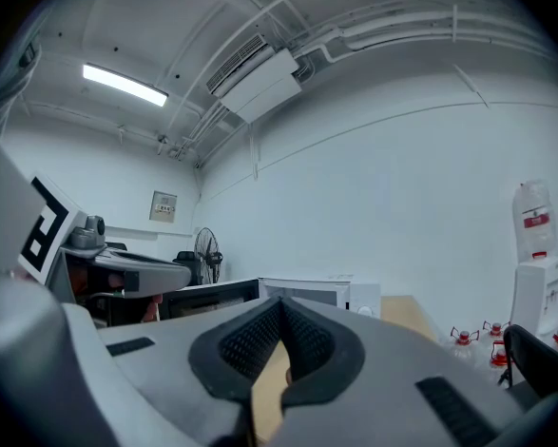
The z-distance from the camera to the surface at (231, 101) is 133.6 cm.
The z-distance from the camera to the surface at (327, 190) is 114.0 cm.
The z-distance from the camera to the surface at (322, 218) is 113.4 cm.
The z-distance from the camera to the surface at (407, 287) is 68.5 cm.
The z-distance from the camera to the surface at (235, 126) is 208.8 cm.
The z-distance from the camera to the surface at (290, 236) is 130.0 cm.
